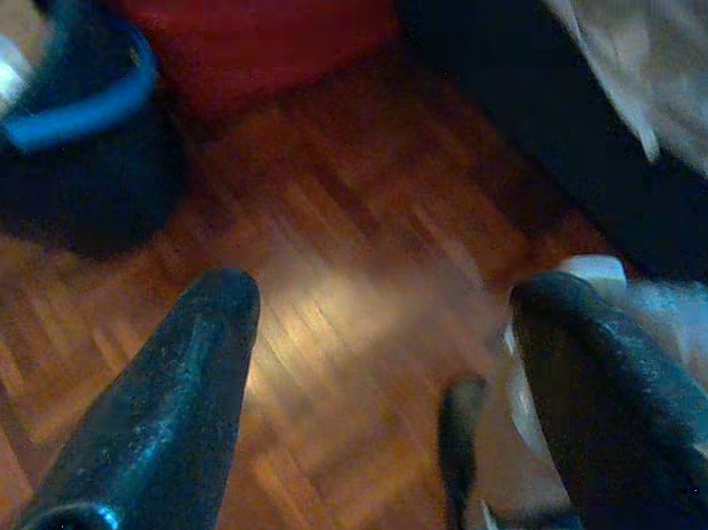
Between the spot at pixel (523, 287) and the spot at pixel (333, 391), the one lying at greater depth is the spot at pixel (333, 391).
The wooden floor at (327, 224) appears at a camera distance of 59.6 cm.
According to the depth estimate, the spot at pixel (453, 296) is 55.7 cm from the camera.
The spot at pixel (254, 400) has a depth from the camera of 54.5 cm.
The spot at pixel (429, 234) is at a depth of 57.9 cm.
